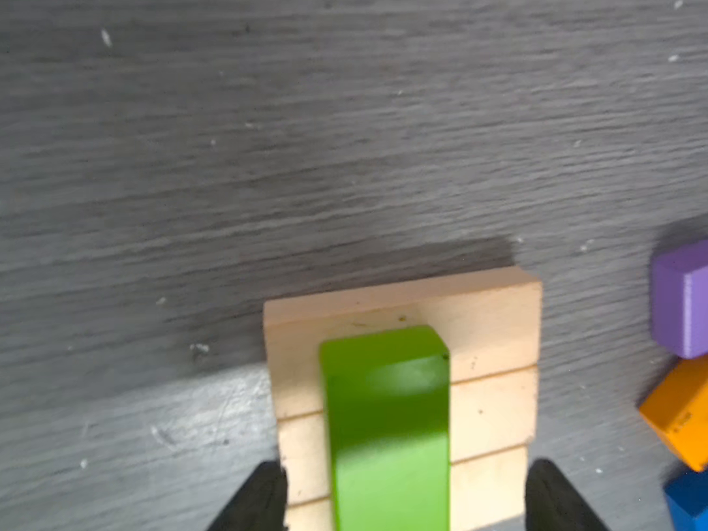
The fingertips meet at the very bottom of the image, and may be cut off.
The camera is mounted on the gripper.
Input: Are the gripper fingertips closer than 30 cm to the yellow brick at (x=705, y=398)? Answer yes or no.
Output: yes
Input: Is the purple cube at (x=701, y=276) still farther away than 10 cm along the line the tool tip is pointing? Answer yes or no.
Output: no
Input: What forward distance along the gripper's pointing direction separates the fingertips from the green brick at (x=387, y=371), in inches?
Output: It's 0.5 in.
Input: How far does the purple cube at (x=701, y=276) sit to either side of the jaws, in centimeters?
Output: Roughly 9.5 cm right.
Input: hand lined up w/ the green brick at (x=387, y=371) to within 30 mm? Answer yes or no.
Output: yes
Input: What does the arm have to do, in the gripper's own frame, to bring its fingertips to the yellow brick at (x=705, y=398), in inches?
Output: Shift 4.2 in right, 1.0 in down and 2.0 in forward.
